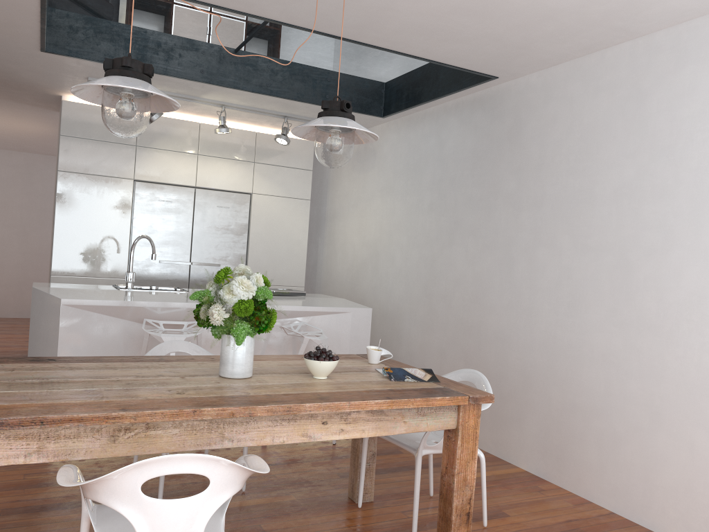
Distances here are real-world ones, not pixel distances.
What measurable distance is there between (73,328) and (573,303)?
298 centimetres

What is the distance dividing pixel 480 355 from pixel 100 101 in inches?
116

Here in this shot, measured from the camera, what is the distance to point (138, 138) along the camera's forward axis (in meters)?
5.65

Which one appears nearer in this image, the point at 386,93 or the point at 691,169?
the point at 691,169

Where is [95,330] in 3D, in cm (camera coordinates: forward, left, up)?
(380, 160, -40)

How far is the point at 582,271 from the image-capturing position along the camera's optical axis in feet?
11.5

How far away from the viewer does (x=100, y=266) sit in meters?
5.55

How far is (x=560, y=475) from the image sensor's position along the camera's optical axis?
3553 mm

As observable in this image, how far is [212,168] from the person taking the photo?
597 cm

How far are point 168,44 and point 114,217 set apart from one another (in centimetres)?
177

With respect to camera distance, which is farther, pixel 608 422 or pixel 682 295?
pixel 608 422

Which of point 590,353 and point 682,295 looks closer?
point 682,295

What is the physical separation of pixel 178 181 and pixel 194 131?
1.67ft

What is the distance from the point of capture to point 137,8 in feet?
13.5

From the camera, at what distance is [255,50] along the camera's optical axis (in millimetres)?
4811

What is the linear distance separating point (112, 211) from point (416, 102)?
2886mm

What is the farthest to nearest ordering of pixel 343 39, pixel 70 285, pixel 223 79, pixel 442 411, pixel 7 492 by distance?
pixel 223 79, pixel 70 285, pixel 343 39, pixel 7 492, pixel 442 411

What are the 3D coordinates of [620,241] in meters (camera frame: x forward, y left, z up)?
(3.28, -1.42, 0.13)

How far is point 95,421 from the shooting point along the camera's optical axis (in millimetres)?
1752

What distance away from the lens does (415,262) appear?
5.05 m

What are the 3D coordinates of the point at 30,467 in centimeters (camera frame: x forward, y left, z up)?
(328, 173, -107)

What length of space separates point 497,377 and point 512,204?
1.15 m

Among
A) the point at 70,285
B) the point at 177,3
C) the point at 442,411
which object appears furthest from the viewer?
the point at 70,285
